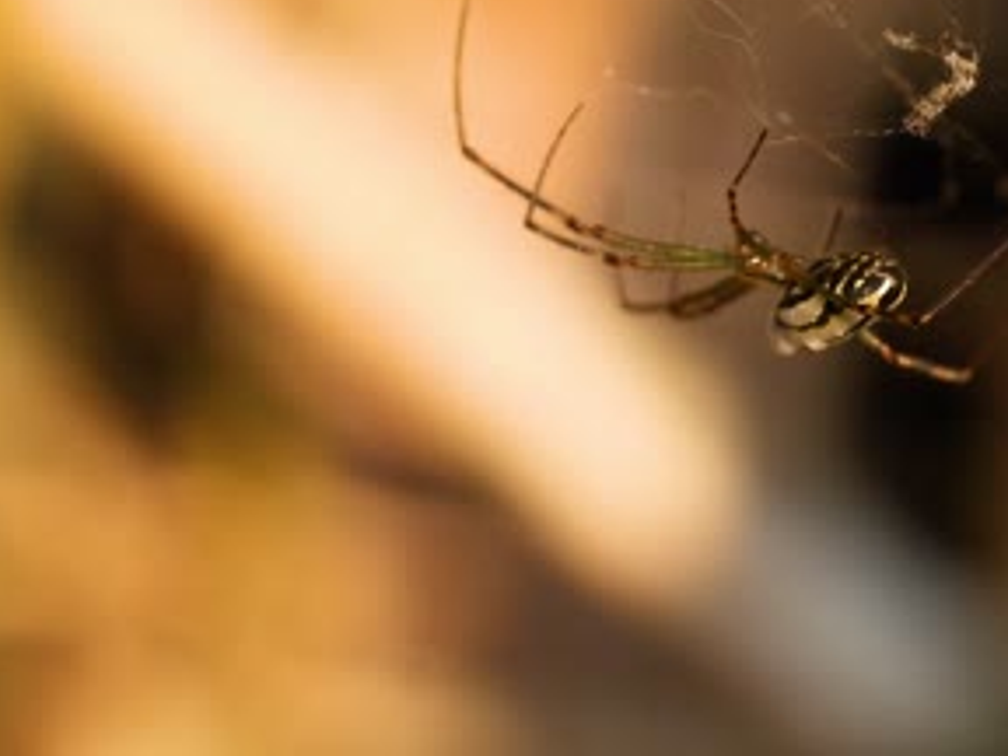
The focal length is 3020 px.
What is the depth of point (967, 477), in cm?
16.8
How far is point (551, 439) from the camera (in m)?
0.147
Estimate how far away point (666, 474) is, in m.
0.150
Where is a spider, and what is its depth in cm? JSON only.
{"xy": [747, 264], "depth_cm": 12.0}
